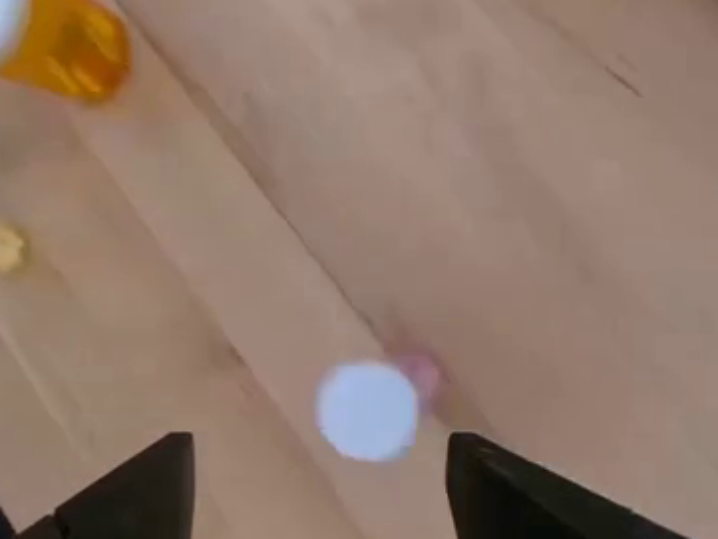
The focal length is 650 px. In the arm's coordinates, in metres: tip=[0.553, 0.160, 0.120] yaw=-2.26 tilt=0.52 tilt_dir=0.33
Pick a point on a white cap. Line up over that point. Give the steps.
White cap: at (366, 394)
Spot straight below the gripper: (412, 401)
Offset right in the picture ≈ -0.011 m
Offset up in the picture ≈ 0.001 m
Picture right, in the arm's axes = (cos(yaw), sin(yaw)) = (cos(-2.26), sin(-2.26)) = (-0.636, -0.772)
Picture up, in the arm's axes = (-sin(yaw), cos(yaw)) = (0.772, -0.636)
Move = offset right · picture right + offset up · picture up = -0.011 · (-0.636, -0.772) + 0.001 · (0.772, -0.636) = (0.008, 0.008) m
Goal = tip + move = (0.553, 0.160) + (0.008, 0.008) = (0.561, 0.168) m
Length of the move = √(0.008² + 0.008²) = 0.011 m
Lined up to begin with (within 0.02 m)? 0.011 < 0.02, so yes
